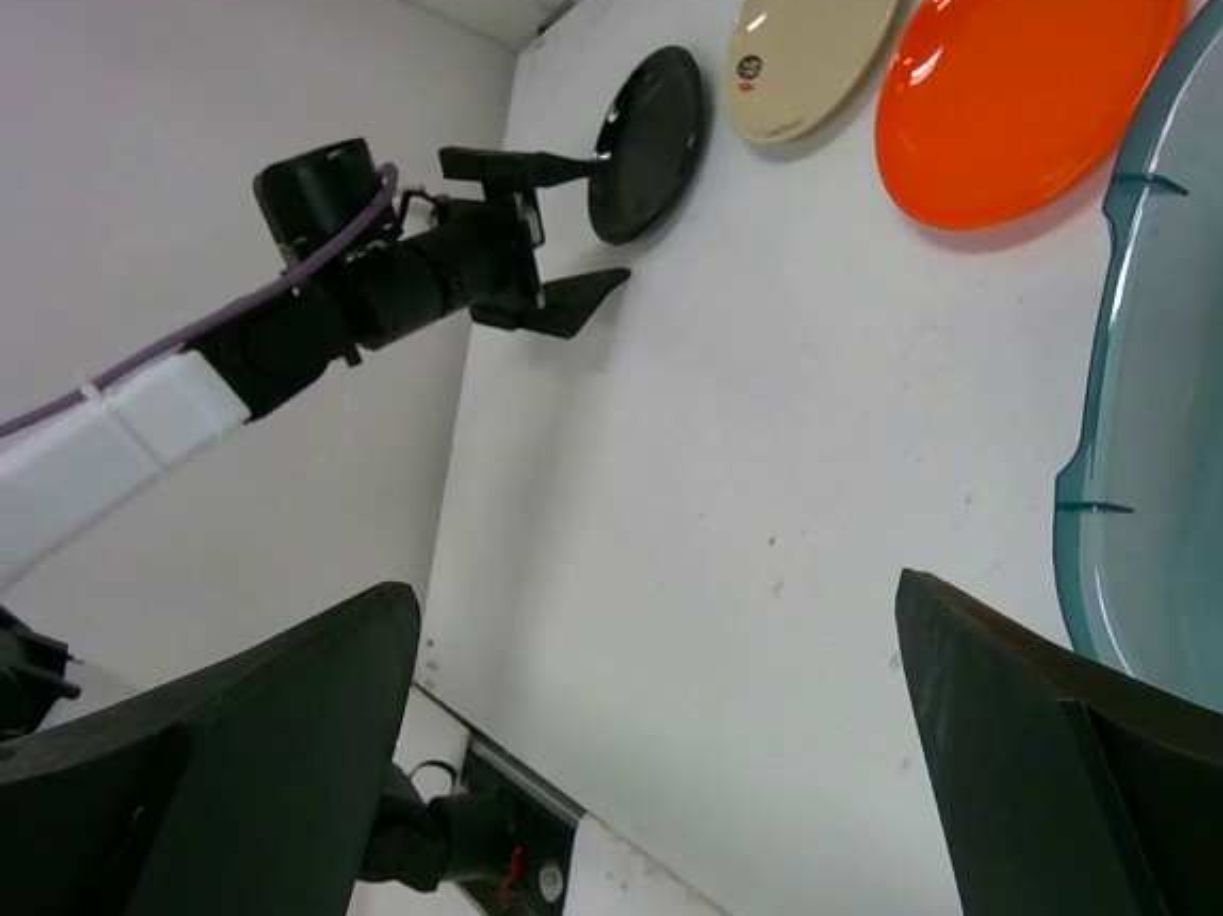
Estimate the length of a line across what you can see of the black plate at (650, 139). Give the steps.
Actual size: about 14.6 cm
Opposite edges: (610, 243), (687, 52)
Size in the image = sqrt((687 - 610)^2 + (243 - 52)^2) = 206 px
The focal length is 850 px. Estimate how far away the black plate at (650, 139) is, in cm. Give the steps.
Depth = focal length * actual size / size in the image = 850 * 14.6 / 206 = 60.2 cm
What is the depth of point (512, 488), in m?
0.756
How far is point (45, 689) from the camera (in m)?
0.449
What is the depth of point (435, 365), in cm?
93.1
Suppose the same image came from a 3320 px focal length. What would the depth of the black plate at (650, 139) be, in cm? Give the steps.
Depth = focal length * actual size / size in the image = 3320 * 14.6 / 206 = 235.3 cm
